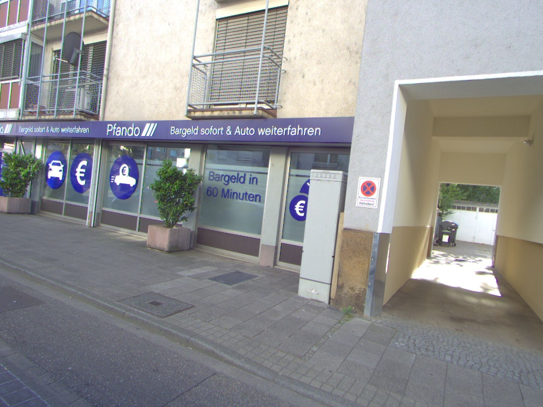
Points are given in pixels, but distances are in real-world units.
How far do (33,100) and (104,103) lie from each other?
282cm

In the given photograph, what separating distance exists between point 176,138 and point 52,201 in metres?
6.13

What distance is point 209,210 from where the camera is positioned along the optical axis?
26.6ft

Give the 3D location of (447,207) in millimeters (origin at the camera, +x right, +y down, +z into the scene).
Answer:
(13466, 311, 25309)

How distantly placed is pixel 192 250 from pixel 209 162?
6.81 ft

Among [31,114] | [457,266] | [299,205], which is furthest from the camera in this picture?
[457,266]

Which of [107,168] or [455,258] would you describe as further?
[455,258]

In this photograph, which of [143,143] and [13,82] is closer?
[143,143]

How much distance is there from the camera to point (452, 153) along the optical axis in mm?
13255

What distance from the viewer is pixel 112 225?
31.4 ft

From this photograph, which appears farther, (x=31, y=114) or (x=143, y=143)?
(x=31, y=114)

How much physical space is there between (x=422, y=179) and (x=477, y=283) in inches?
114

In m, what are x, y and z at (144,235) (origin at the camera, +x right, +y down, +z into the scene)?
(-3.36, 0.83, 8.92)

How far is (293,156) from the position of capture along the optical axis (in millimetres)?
7022

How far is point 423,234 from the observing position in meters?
9.66

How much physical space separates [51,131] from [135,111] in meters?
3.15

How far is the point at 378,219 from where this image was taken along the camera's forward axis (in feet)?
14.8

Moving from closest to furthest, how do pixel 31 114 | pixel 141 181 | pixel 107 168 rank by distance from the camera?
pixel 141 181
pixel 107 168
pixel 31 114

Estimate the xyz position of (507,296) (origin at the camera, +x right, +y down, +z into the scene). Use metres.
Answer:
(5.05, 1.92, 7.00)

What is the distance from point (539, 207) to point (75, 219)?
11873 millimetres

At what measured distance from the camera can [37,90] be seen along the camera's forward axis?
1058 centimetres

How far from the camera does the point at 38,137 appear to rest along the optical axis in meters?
10.8

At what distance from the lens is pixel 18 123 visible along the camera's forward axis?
11338 mm
